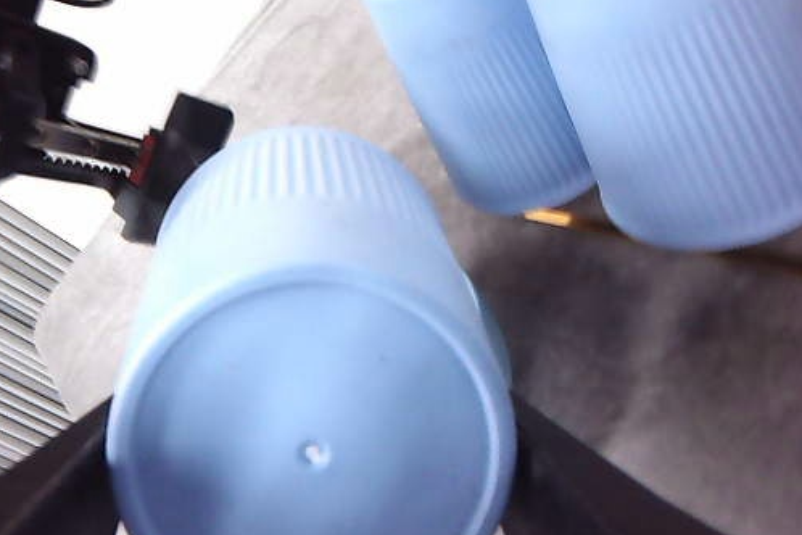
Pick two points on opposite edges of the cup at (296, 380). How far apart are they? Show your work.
Physical size ~ 5.2 cm
Edge pixels: (132, 336), (514, 440)
Apparent size = sqrt((514 - 132)**2 + (440 - 336)**2) = 396 px
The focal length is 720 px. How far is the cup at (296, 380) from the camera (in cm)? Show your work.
Distance = focal length * physical size / apparent size = 720 * 5.2 / 396 = 9.5 cm
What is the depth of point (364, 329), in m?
0.092
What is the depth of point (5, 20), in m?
0.251
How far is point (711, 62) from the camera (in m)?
0.190
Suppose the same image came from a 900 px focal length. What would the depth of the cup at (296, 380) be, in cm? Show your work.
Distance = focal length * physical size / apparent size = 900 * 5.2 / 396 = 11.8 cm
